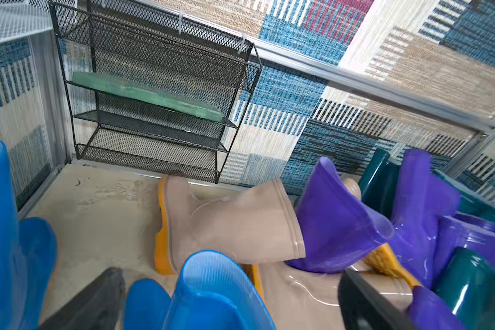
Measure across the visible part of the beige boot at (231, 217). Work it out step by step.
Physical size ~ 25.4 cm
Opposite edges: (163, 225), (293, 210)
Size in the image = sqrt((293 - 163)**2 + (225 - 210)**2) = 131 px
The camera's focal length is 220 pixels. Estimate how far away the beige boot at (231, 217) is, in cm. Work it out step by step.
Depth = focal length * physical size / size in the image = 220 * 25.4 / 131 = 42.7 cm
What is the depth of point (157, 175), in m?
0.626
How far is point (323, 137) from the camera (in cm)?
66.2
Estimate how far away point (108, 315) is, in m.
0.083
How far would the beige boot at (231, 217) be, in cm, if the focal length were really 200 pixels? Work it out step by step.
Depth = focal length * physical size / size in the image = 200 * 25.4 / 131 = 38.8 cm
